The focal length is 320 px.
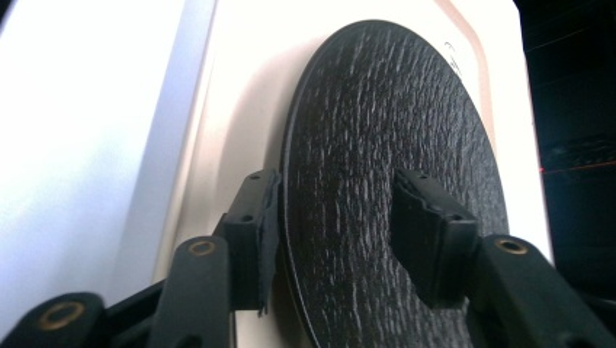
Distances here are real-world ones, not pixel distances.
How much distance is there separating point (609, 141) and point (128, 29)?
1792 mm

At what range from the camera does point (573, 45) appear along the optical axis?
1141mm

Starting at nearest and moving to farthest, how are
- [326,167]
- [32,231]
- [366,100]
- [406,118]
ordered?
[32,231] → [326,167] → [366,100] → [406,118]

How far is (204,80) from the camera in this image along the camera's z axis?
4.69 inches

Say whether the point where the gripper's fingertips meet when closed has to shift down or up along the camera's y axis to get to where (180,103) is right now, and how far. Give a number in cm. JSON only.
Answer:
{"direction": "up", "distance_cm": 3.2}

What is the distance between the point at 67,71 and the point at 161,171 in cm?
3.9

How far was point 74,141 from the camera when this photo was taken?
0.296 feet

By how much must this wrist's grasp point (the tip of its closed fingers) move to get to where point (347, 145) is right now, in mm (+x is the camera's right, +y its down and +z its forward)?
(10, -20, 34)

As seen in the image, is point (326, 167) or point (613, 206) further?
point (613, 206)

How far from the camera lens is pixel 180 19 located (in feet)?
0.384

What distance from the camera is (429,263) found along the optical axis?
73 millimetres

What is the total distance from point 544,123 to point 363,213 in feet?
5.243

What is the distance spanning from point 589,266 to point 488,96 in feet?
5.032

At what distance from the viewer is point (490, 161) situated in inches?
9.44

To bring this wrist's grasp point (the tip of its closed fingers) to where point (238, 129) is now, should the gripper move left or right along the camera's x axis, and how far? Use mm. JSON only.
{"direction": "left", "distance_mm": 36}

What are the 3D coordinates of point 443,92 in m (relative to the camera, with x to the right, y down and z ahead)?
(0.093, -0.056, 0.215)

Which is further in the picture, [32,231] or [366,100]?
[366,100]

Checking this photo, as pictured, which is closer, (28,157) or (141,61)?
(28,157)

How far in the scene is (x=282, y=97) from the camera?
0.442ft

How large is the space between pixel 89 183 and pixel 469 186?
21.8 cm

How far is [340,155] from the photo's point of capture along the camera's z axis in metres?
0.139

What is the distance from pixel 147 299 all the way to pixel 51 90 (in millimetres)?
68

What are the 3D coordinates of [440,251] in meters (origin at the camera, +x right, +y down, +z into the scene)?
(0.029, 0.017, 0.069)

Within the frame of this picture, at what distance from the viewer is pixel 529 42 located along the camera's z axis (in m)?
1.196

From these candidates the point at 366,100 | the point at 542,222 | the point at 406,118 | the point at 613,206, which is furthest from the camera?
the point at 613,206

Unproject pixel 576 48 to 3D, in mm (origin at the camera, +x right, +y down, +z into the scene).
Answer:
(976, -456, 1141)

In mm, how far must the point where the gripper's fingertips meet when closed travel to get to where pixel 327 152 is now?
25
